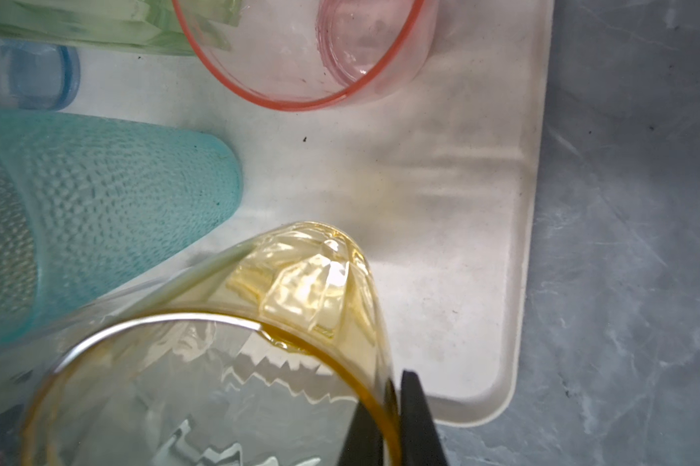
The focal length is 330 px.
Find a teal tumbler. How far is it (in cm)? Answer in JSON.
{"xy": [40, 206], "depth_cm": 10.7}
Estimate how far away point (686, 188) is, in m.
0.163
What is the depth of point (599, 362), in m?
0.188
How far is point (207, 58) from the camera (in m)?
0.105
